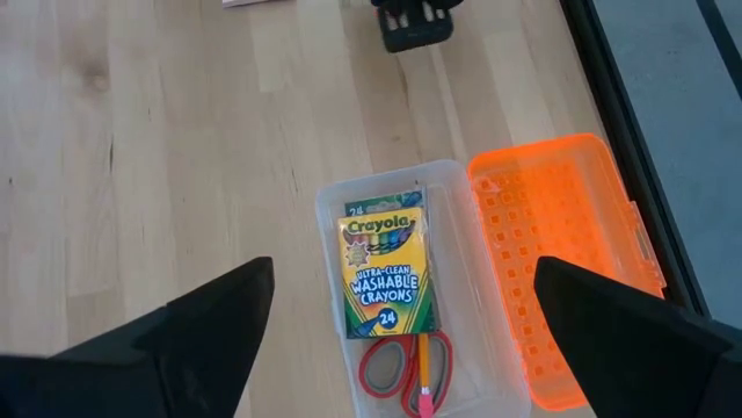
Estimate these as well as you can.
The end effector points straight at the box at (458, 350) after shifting 6.7 cm right and 17.1 cm down.
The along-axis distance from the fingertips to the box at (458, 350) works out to 16.4 cm.
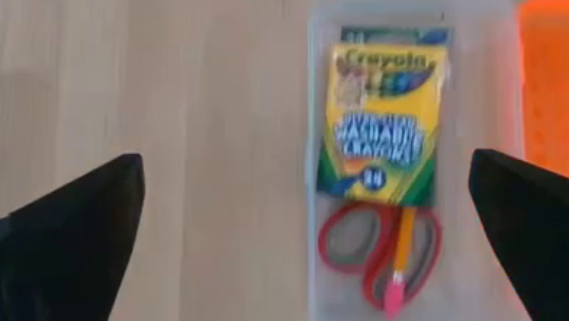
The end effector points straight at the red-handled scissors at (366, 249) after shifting 5.5 cm right and 14.8 cm down.
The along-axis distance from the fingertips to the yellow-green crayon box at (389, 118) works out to 16.6 cm.
